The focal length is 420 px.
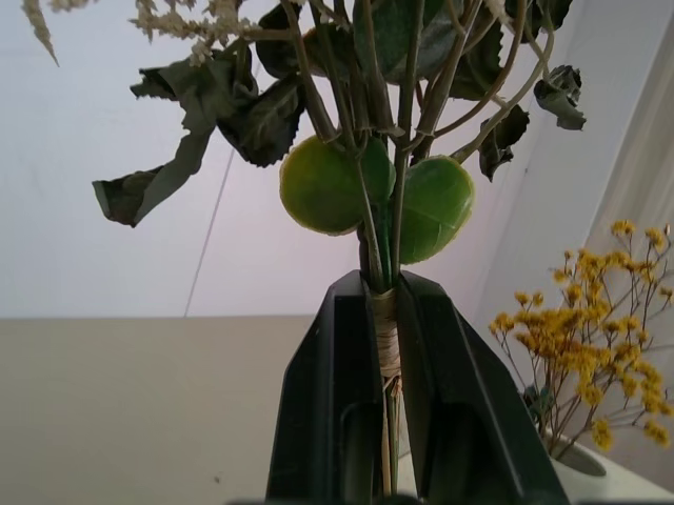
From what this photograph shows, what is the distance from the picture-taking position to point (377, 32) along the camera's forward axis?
0.083 metres

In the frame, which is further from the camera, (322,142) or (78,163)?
(78,163)

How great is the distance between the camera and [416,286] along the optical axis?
9.0cm

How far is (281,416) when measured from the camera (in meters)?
0.063

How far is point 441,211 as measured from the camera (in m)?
0.094

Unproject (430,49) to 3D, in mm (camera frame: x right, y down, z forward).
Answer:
(20, -44, 88)

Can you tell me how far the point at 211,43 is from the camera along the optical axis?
9.1 centimetres

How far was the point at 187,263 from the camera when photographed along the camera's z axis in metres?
0.636

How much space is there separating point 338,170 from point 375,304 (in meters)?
0.032

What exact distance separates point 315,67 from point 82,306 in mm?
561

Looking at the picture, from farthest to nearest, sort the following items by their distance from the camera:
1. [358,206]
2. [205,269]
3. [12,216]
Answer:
[205,269] > [12,216] > [358,206]

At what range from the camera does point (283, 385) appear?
6.7cm

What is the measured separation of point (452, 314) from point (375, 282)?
0.073ft

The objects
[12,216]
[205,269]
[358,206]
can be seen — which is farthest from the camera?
[205,269]

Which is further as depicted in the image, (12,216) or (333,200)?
(12,216)

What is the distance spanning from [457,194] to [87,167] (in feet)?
1.678

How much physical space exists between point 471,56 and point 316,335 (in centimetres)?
7.7

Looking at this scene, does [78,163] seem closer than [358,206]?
No

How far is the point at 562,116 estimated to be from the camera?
0.306 feet

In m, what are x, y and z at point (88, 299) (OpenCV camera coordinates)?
(-0.323, 0.057, 0.536)

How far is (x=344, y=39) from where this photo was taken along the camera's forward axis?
85mm

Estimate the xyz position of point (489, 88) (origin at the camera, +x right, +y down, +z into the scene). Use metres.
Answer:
(0.039, -0.043, 0.105)
